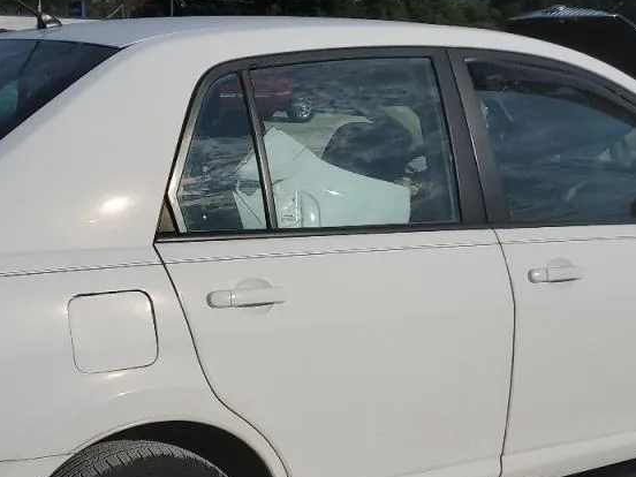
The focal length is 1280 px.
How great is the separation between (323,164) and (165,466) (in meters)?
1.03

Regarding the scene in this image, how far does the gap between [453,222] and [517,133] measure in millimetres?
444

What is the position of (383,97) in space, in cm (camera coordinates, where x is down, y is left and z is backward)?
(-40, -18, -369)

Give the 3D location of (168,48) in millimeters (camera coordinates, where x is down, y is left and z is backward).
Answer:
(-476, 378, -3264)

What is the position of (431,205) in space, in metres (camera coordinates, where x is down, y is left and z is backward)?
(-0.09, -0.32, -3.66)

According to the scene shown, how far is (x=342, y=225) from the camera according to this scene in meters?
3.45

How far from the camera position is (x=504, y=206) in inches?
149

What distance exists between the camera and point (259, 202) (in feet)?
10.8

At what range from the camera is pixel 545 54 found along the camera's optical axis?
13.2 ft

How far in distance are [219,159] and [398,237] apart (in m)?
0.56

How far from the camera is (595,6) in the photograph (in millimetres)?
43892

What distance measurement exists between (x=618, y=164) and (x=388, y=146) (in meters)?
0.93

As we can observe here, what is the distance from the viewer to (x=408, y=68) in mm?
3734

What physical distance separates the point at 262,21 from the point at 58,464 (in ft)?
4.67

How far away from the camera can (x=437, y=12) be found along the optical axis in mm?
58339

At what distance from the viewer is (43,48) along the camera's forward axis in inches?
138

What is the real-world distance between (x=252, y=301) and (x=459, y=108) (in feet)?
3.35

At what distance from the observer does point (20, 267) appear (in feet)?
9.21
